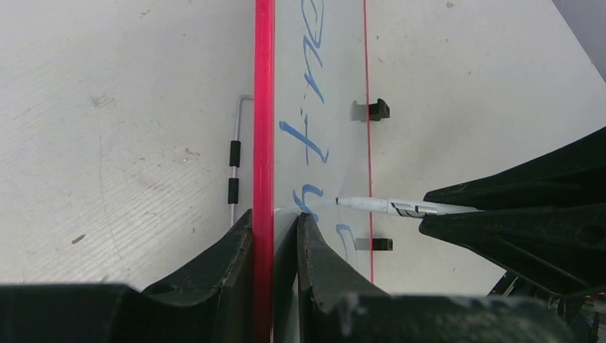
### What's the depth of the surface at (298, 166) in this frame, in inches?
5.8 in.

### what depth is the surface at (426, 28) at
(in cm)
48.4 cm.

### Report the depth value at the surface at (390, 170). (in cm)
43.4 cm.

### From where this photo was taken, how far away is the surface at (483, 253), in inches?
7.9 in.

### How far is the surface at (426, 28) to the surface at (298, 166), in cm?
41.7 cm.

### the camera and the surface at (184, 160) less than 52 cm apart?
Yes.

